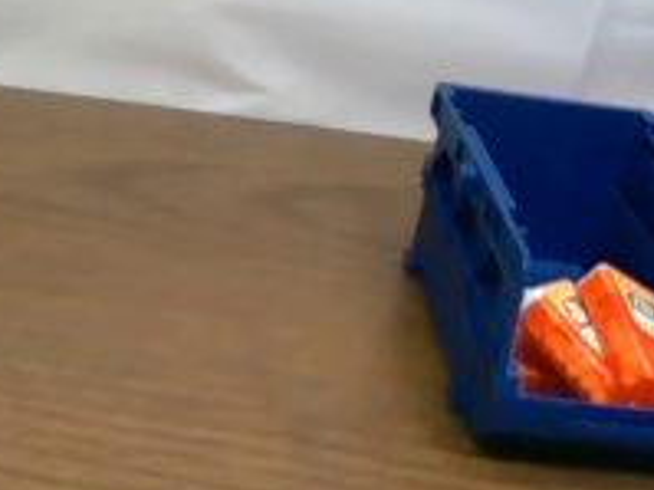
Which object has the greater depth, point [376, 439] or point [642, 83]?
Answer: Point [642, 83].
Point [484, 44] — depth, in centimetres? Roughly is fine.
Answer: Roughly 60 cm.
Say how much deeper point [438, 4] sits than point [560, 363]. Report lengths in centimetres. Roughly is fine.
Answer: Roughly 18 cm.
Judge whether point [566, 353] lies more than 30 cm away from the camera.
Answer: Yes.
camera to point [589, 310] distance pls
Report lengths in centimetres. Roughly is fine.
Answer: Roughly 42 cm.
